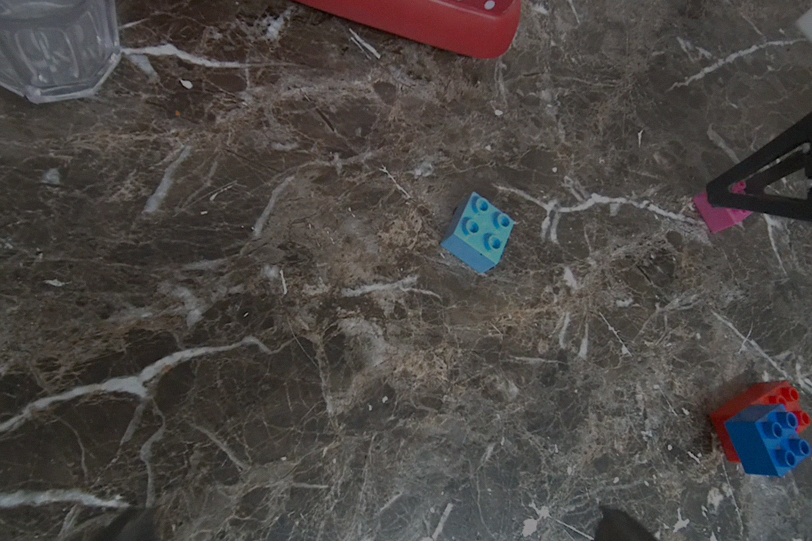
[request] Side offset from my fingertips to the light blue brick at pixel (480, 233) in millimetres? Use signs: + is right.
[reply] +62
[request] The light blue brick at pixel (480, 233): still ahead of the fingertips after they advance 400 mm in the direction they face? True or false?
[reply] false
